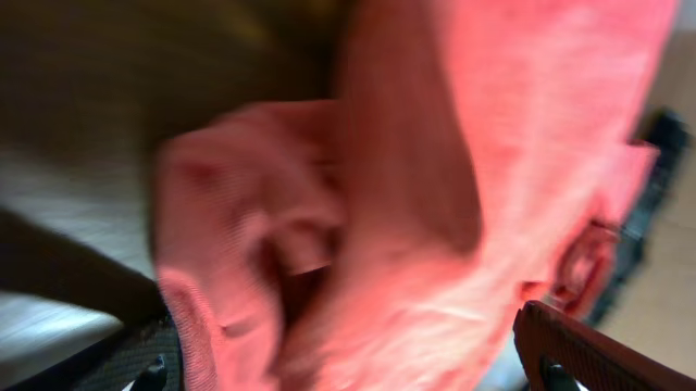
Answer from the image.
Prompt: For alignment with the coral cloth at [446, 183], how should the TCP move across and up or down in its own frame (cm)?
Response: Right 2.7 cm, up 3.3 cm

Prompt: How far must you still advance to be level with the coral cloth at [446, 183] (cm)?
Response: ~1.8 cm

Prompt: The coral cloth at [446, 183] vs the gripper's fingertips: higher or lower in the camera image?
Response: Higher

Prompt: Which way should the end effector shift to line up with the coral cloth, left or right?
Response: Right

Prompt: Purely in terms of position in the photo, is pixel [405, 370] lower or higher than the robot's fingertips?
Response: Lower

